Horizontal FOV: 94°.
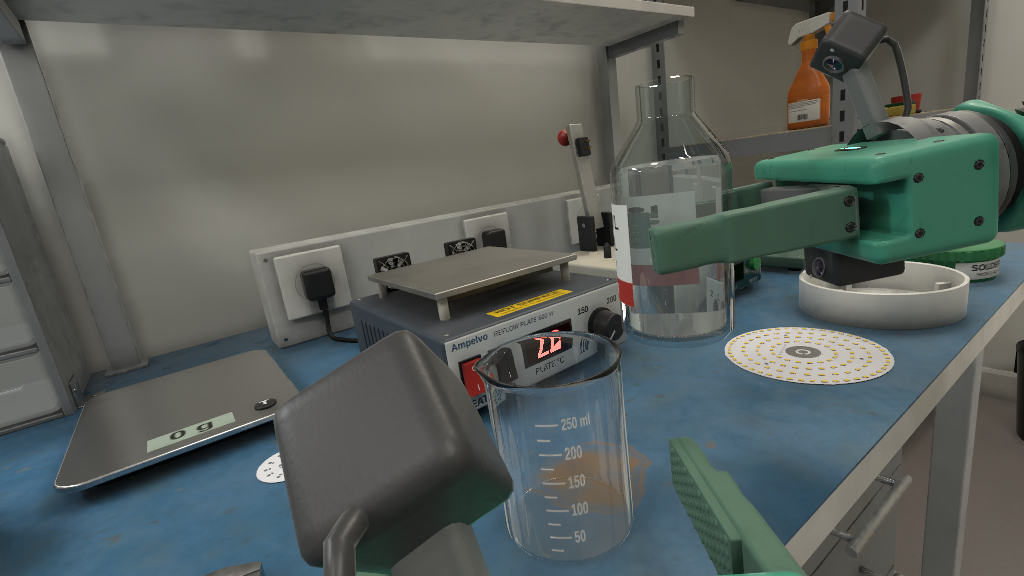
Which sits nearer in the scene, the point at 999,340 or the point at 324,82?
the point at 324,82

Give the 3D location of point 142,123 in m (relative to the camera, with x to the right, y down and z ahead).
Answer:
(-0.499, -0.222, 0.652)

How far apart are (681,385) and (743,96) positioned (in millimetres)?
1408

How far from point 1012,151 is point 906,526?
133.2 cm

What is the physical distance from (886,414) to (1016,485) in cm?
145.0

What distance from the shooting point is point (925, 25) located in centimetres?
153.3

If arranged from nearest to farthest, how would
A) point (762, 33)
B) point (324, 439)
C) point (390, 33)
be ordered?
point (324, 439)
point (390, 33)
point (762, 33)

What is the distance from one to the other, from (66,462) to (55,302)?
0.304 m

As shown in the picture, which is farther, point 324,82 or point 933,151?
point 324,82

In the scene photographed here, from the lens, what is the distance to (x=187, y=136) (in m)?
0.683

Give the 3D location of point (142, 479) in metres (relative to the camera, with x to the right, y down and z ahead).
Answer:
(-0.277, 0.144, 0.363)

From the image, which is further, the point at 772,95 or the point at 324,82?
the point at 772,95

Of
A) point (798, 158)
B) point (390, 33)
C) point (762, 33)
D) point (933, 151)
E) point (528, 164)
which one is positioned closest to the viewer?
point (933, 151)

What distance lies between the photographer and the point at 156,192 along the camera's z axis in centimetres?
67.0

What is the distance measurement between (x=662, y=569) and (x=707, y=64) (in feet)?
4.771

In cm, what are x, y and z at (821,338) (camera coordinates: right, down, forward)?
(28.2, 4.6, 44.1)

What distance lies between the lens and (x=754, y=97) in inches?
60.08

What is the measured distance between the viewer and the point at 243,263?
742 mm

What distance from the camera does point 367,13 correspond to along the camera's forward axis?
66.5 cm

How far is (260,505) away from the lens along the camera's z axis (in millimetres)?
312

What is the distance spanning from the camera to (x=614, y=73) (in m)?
1.088

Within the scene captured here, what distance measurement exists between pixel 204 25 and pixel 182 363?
44.1cm

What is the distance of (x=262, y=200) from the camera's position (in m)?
0.748
